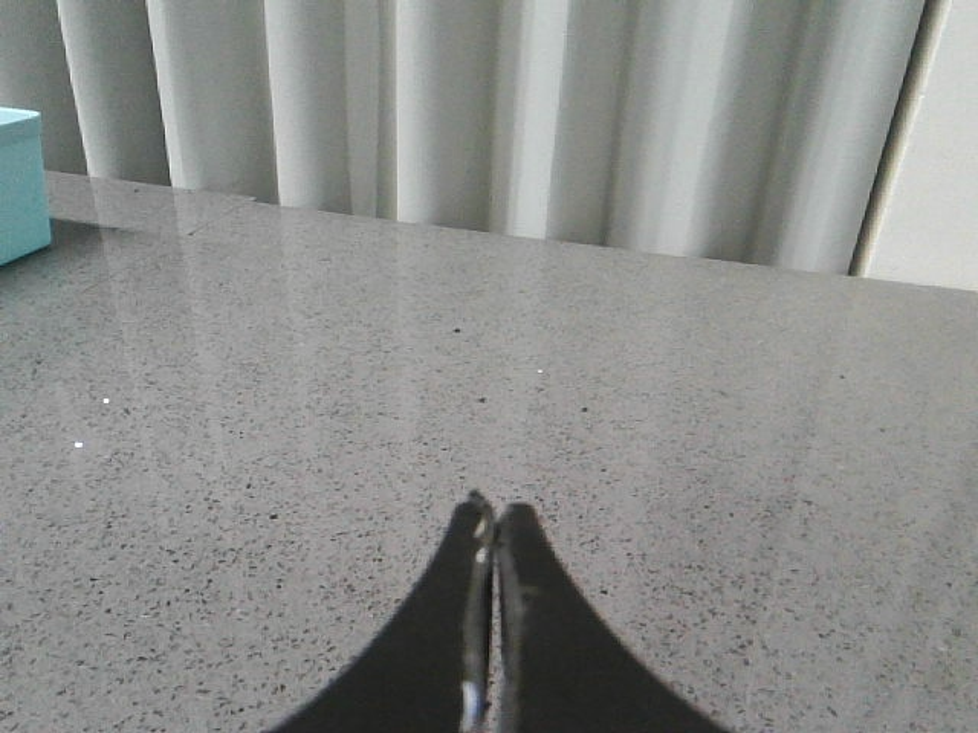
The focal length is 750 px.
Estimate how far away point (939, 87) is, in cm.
57.3
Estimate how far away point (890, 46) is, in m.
0.568
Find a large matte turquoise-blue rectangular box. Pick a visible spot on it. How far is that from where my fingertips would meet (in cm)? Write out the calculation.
Where the fingertips would meet: pixel (499, 553), depth ≈ 11.7 cm
Large matte turquoise-blue rectangular box: pixel (25, 225), depth ≈ 57.5 cm
Forward = object depth − fingertip depth = 57.5 − 11.7 = 45.8 cm
Right of the fingertips ≈ -35.9 cm
Down from the fingertips ≈ -12.7 cm
Straight-line distance = √(forward² + right² + down²) = √(45.8² + (-35.9)² + (-12.7)²) = 59.6 cm
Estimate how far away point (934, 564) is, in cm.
33.5
